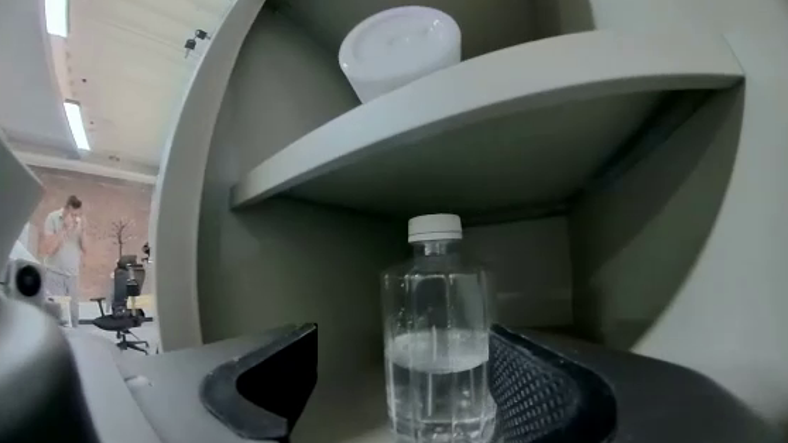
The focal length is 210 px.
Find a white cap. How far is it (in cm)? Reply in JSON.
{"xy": [427, 227], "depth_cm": 14.6}
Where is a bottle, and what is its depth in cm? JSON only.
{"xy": [435, 298], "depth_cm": 12.5}
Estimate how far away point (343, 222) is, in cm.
24.5
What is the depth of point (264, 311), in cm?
15.3
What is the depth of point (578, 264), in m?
0.259
